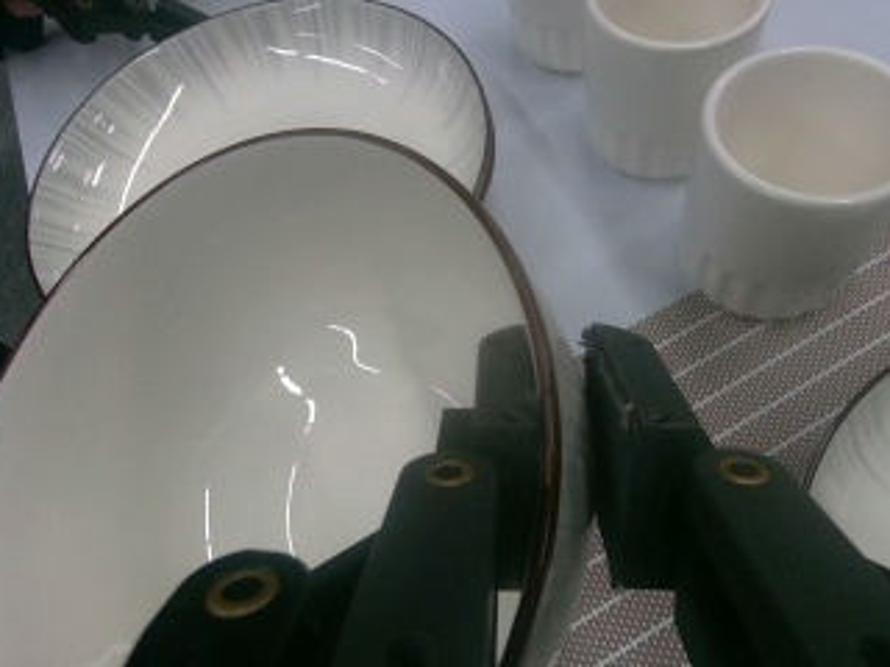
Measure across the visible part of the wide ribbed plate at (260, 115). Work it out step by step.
Real span: about 18.0 cm
Edges: (39, 171), (477, 76)
Apparent span = sqrt((477 - 39)^2 + (171 - 76)^2) = 448 px
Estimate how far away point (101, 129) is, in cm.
25.6
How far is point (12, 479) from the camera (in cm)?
11.3
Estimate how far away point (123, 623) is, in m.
0.117
